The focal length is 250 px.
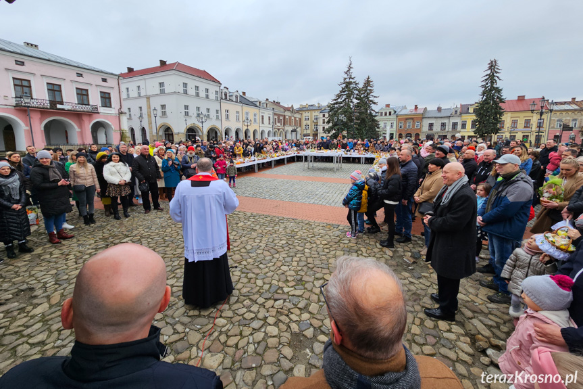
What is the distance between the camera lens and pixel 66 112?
25578 mm

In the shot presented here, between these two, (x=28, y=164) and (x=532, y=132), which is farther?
(x=532, y=132)

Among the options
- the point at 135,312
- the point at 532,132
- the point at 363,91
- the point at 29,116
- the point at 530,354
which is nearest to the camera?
the point at 135,312

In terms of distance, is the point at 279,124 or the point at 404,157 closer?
the point at 404,157

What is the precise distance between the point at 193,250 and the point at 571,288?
372 cm

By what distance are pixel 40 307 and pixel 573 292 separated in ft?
19.5

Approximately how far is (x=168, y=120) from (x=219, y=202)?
37.6 m

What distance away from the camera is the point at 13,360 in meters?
2.62

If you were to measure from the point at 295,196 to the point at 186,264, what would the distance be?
645 cm

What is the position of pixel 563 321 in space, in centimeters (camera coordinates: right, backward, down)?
(211, -198, 98)

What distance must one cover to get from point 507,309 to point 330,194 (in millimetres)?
6797

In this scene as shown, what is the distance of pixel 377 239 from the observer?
5688 millimetres

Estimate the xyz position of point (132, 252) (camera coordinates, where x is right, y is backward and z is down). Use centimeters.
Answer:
(-68, -110, 25)

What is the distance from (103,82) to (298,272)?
1376 inches

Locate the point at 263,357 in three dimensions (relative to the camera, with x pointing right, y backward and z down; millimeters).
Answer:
(-303, -2719, 1738)

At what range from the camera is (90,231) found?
242 inches

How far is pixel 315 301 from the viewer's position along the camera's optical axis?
11.9 ft

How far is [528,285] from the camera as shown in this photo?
7.23ft

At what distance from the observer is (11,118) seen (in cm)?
2216

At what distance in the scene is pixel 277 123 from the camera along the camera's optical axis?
5878 cm

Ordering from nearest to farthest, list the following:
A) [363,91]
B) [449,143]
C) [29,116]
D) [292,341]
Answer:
1. [292,341]
2. [449,143]
3. [29,116]
4. [363,91]

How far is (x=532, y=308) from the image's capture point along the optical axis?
2.15 m

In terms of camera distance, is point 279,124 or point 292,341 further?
point 279,124
